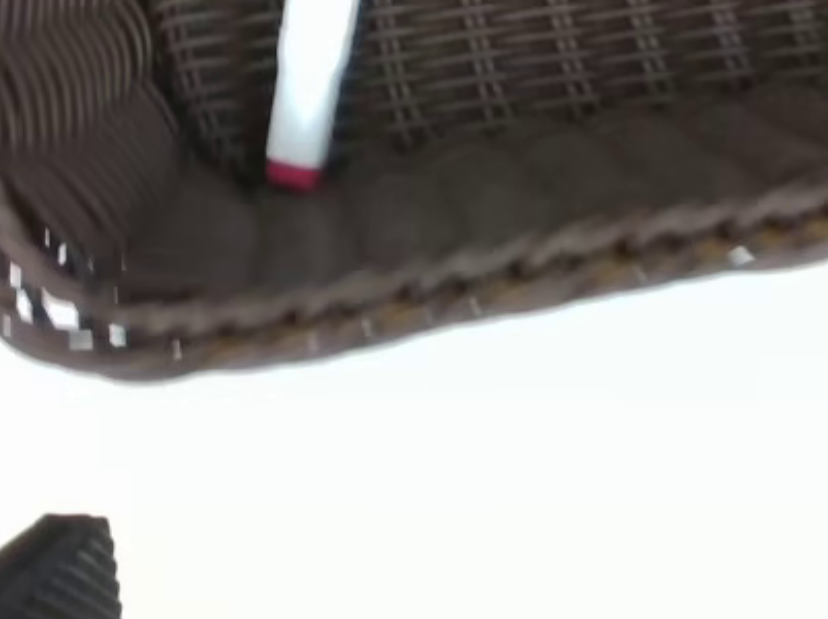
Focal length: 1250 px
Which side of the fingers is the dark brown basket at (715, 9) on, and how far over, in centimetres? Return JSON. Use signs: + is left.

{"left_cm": -5.0}

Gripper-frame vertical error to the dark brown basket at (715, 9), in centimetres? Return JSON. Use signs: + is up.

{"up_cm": 0.8}

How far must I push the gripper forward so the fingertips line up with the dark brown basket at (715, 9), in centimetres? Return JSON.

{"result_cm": 20.5}

